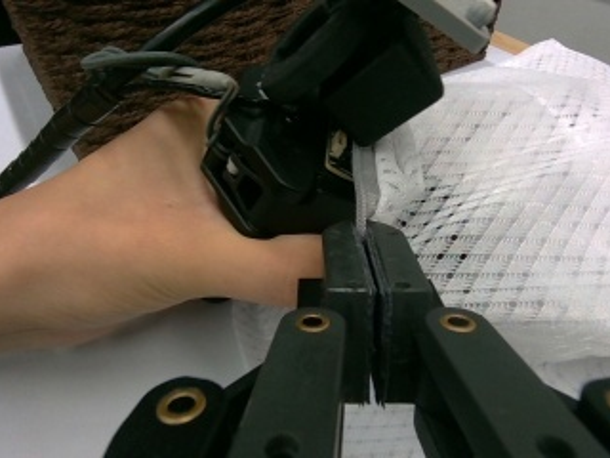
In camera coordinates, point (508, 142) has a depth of 7.0 inches.
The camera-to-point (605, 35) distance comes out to 44.7 inches.
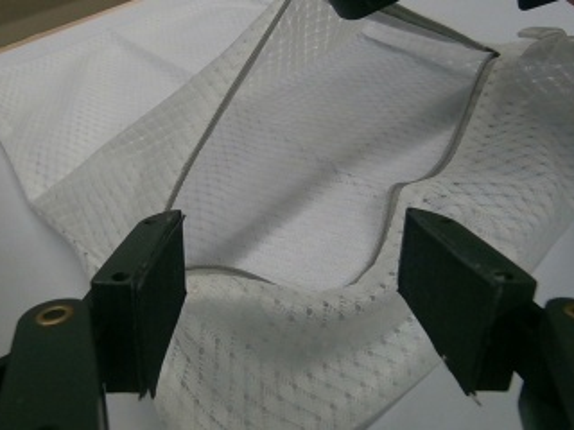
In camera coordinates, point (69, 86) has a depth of 11.5 inches.
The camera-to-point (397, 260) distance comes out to 6.5 inches.
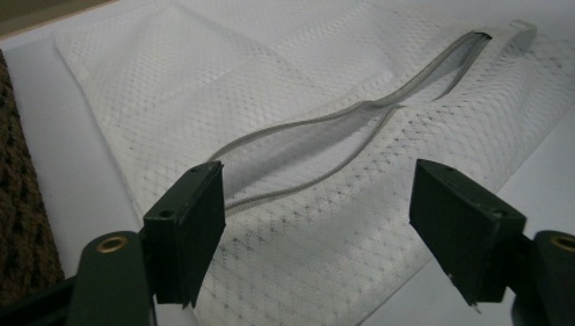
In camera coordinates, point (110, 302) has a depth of 2.0 inches.
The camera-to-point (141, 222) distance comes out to 5.9 inches.
